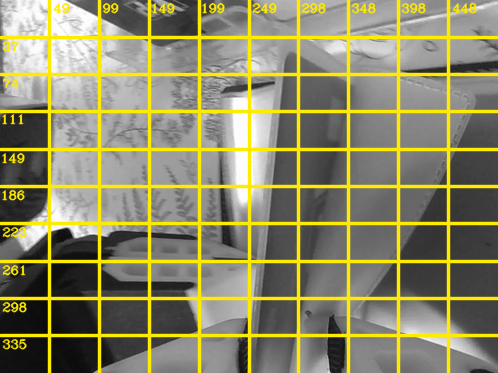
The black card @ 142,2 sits 15 centimetres from the gripper's fingertips.
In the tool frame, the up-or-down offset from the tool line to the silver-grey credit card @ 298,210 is 3 centimetres up.
